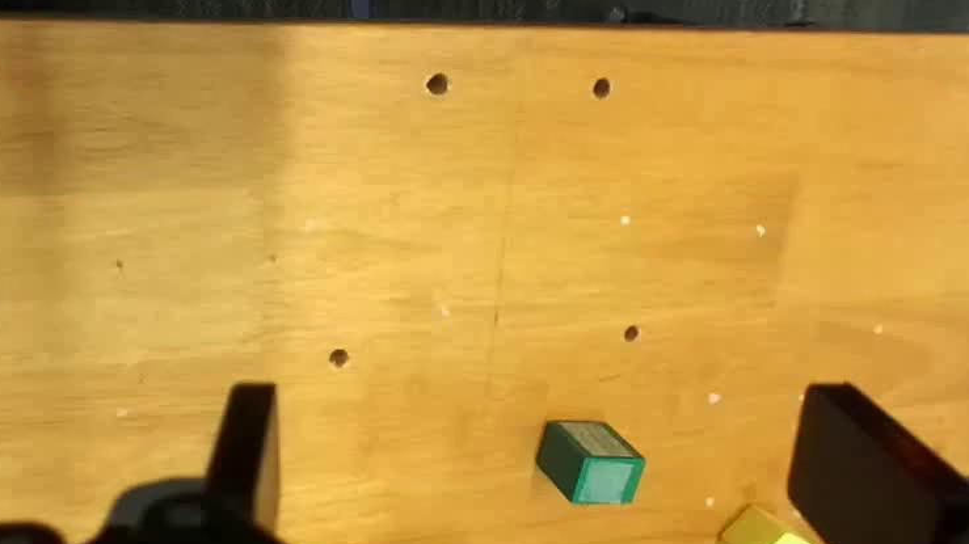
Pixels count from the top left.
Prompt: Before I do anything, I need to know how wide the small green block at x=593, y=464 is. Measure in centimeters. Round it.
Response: 6 centimeters

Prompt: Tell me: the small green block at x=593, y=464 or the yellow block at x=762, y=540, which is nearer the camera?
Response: the small green block

